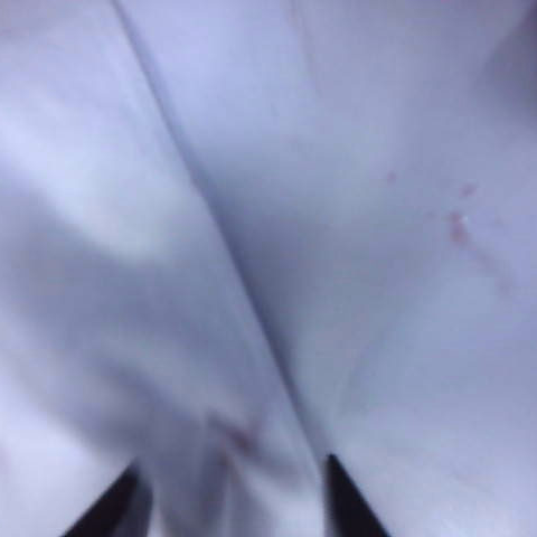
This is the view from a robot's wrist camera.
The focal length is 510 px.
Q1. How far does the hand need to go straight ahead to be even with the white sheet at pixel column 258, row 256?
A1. around 2.7 centimeters

